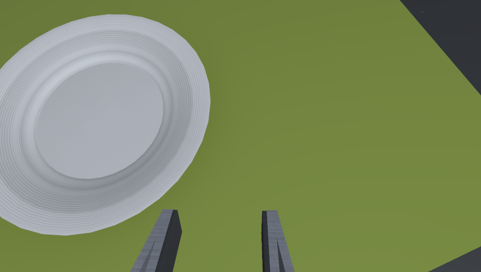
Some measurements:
Prompt: How far should you strafe to line up with the plate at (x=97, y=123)?
A: right: 9 cm
B: left: 9 cm
Response: B

Prompt: Let me know if point (x=184, y=229) or point (x=435, y=107) is nearer to the fingertips.
A: point (x=184, y=229)
B: point (x=435, y=107)
Response: A

Prompt: Please report the left/right offset of point (x=295, y=270) from the gripper.
A: right: 4 cm
B: left: 4 cm
Response: A

Prompt: How far ahead of the fingertips, along the approach axis, is the plate?
A: 5 cm
B: 2 cm
C: 10 cm
D: 1 cm
Response: C

